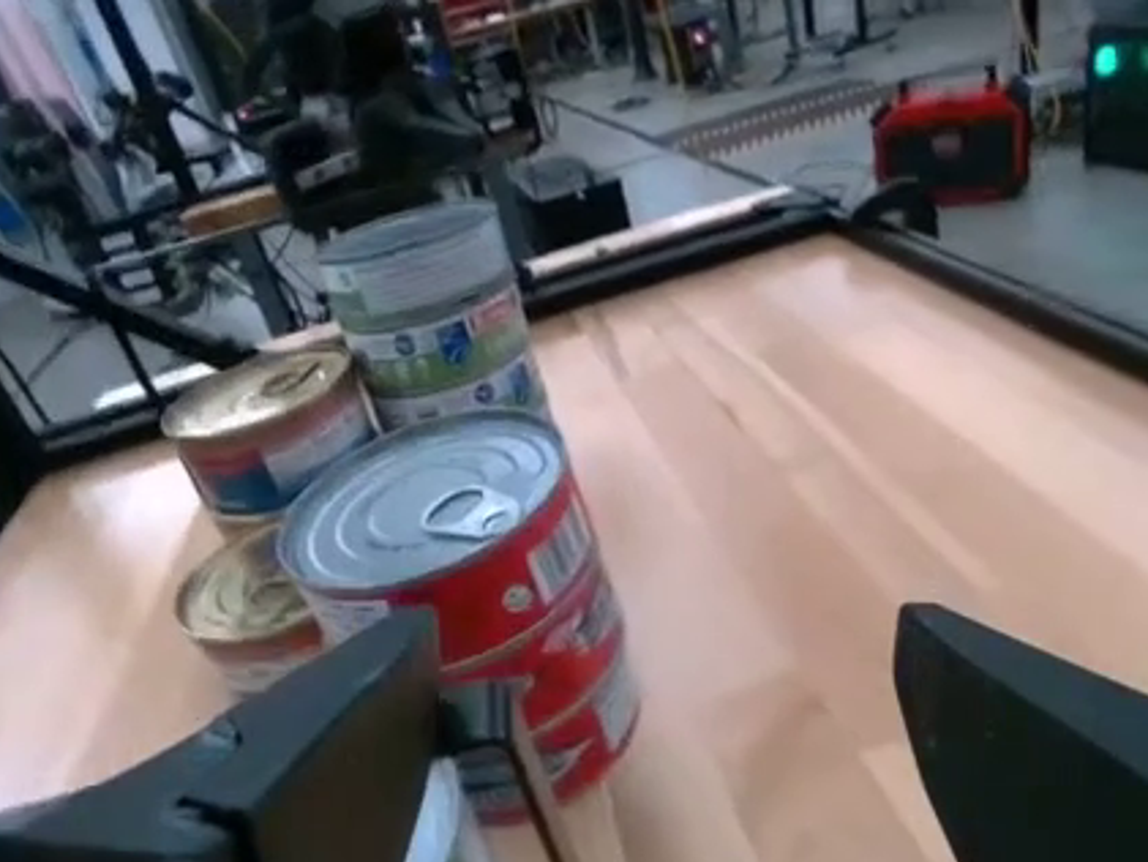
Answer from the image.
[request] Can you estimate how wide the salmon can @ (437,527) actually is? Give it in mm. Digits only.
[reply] 79
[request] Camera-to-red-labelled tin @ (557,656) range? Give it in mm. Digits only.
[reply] 256
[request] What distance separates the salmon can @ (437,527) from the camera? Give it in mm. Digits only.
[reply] 249
